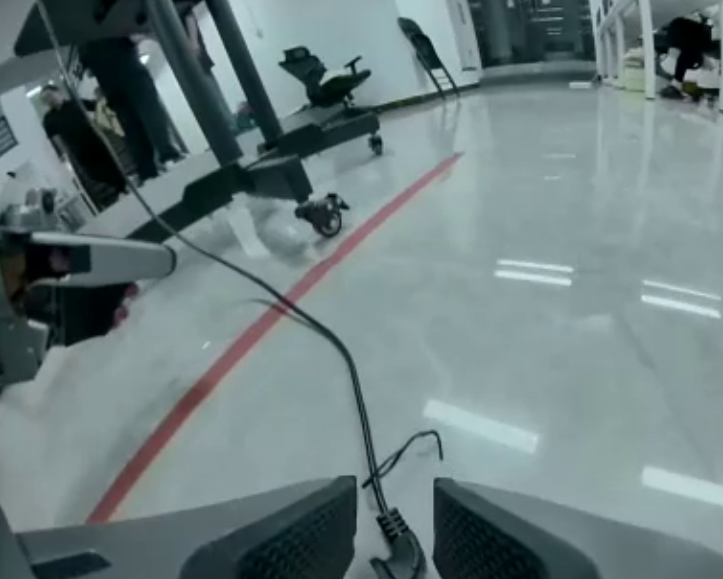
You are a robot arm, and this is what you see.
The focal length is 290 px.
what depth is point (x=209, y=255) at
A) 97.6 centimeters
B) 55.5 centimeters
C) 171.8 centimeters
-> B) 55.5 centimeters
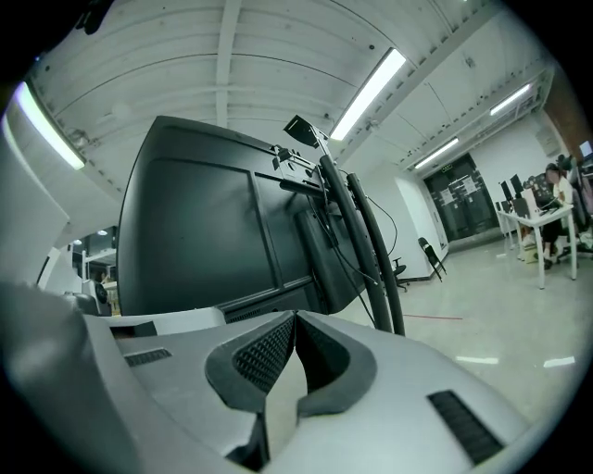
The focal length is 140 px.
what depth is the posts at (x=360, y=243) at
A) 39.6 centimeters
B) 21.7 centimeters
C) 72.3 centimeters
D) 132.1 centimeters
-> A) 39.6 centimeters
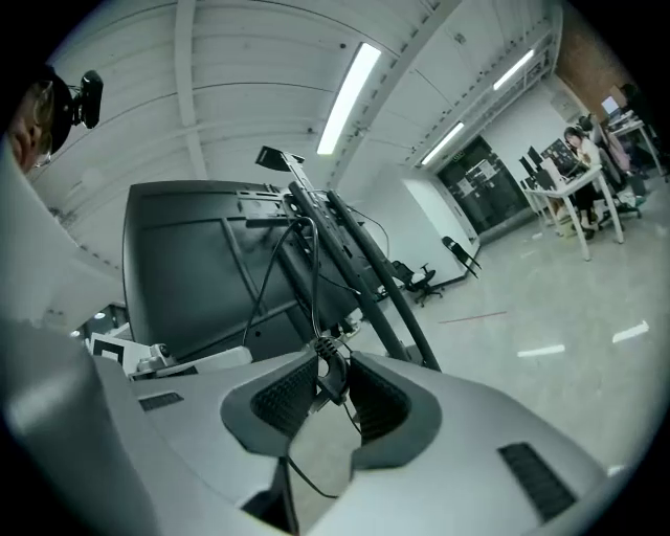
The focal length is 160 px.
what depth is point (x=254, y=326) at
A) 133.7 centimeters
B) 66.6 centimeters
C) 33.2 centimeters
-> C) 33.2 centimeters
